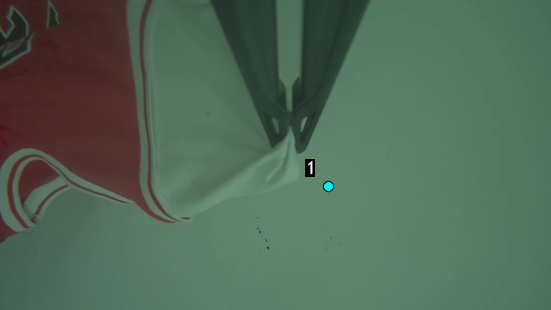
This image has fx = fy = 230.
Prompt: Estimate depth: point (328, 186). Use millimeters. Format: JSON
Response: {"answer_mm": 301}

